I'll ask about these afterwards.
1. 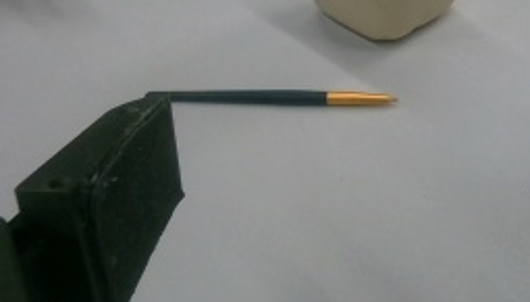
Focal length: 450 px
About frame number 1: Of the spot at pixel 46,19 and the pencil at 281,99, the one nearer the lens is the pencil at 281,99.
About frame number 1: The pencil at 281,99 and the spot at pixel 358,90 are 0.045 metres apart.
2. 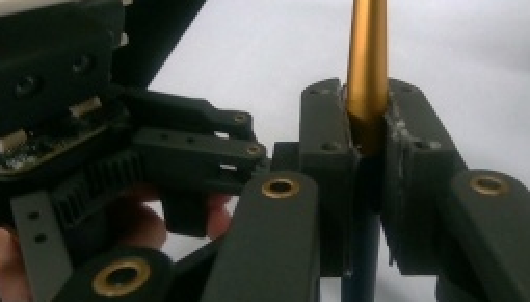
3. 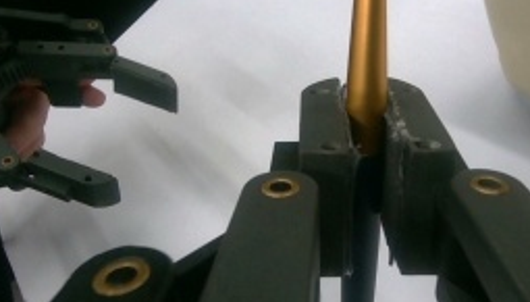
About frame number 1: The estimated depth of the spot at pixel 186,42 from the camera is 0.316 metres.
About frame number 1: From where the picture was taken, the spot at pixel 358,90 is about 0.259 metres away.
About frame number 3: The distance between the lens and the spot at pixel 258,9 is 0.396 metres.
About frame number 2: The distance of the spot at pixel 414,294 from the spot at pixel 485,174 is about 0.135 metres.
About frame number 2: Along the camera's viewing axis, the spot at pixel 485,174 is 0.074 metres out.
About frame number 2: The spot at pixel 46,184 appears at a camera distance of 0.161 metres.
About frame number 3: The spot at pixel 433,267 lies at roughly 0.082 metres from the camera.
